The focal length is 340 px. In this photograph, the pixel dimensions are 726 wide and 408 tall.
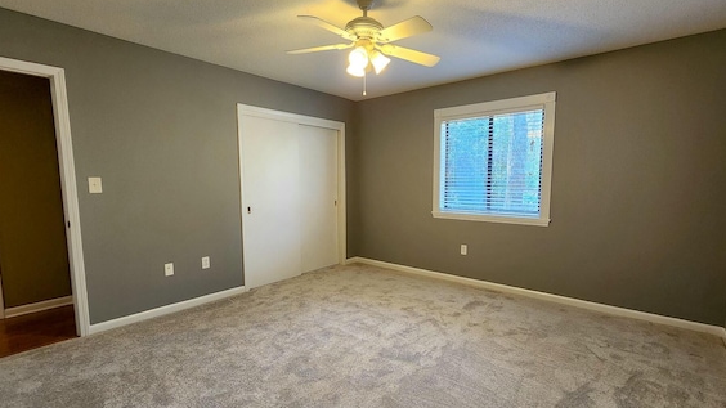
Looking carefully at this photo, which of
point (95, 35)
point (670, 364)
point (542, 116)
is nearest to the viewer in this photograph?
point (670, 364)

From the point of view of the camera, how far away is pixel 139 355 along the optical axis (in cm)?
243

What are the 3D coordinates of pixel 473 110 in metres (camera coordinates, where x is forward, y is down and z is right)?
(3.76, -1.05, 1.25)

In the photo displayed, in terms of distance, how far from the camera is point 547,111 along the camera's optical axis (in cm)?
324

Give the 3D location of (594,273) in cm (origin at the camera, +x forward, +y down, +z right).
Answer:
(306, 65, 218)

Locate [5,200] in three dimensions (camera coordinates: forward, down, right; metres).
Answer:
(3.30, -0.03, -3.26)

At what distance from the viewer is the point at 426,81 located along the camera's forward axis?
154 inches

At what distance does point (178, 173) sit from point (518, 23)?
10.3 feet

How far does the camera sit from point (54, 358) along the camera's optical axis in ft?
7.96

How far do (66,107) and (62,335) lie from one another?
5.84ft

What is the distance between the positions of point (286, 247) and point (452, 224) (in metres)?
2.06

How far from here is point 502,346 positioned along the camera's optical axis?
2.43 meters

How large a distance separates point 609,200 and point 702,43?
134cm

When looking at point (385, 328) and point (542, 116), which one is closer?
point (385, 328)

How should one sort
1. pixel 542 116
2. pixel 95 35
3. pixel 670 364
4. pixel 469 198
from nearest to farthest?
pixel 670 364
pixel 95 35
pixel 542 116
pixel 469 198

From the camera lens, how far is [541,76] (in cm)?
327

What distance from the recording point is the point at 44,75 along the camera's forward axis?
2597 millimetres

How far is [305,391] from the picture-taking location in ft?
6.47

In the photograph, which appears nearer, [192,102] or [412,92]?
[192,102]

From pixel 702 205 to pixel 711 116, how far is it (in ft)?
2.23

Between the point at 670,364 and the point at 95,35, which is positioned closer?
the point at 670,364

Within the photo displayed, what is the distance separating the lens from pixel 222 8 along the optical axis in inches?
90.8

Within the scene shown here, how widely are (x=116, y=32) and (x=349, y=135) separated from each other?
2.75 m
